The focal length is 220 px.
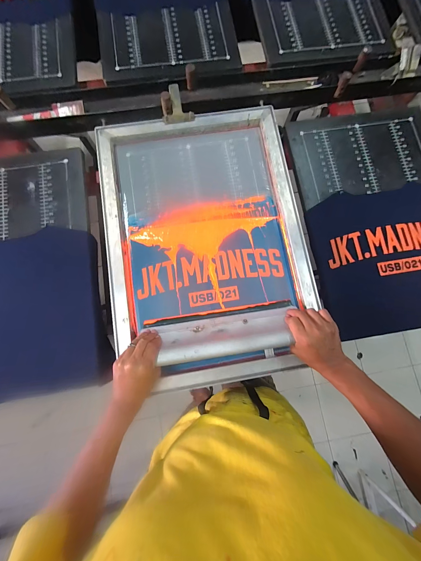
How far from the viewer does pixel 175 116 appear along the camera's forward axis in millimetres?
570

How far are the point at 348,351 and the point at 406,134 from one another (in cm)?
105.4

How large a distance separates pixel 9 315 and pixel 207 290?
541 mm

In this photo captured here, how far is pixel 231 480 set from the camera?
253 millimetres

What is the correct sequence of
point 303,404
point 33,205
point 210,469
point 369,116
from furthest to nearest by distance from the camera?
point 303,404 → point 369,116 → point 33,205 → point 210,469

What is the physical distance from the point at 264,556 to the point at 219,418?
8.57 inches

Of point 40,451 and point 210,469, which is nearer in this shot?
point 210,469

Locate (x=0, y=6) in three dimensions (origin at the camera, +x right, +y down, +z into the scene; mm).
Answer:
(-608, -794, 645)

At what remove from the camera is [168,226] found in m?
0.56

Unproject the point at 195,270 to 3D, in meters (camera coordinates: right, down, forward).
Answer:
(-0.035, -0.023, 0.540)

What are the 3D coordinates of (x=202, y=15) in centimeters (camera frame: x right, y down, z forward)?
(-2.4, -78.3, 65.8)

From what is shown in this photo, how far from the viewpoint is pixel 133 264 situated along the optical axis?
21.20 inches

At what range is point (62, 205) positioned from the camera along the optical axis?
563 mm

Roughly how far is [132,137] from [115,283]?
387 millimetres

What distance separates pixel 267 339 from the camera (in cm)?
42.2

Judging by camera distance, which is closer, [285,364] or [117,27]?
[285,364]

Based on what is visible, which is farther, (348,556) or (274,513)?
(274,513)

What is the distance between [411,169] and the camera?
59.3 centimetres

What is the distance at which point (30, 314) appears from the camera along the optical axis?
64.3 cm

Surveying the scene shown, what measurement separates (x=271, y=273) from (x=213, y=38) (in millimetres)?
707

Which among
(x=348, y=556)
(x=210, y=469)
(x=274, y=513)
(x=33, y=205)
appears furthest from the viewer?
(x=33, y=205)

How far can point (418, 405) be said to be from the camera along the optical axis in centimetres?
123.9

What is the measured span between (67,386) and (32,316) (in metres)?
0.25
